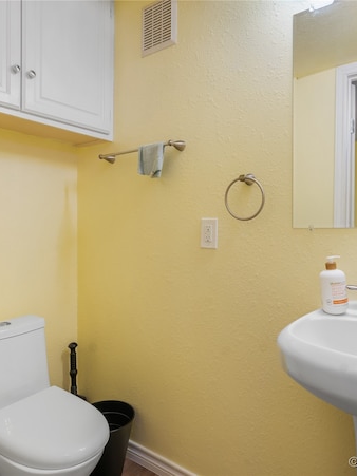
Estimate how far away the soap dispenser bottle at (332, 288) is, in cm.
104.5
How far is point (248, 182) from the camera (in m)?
1.29
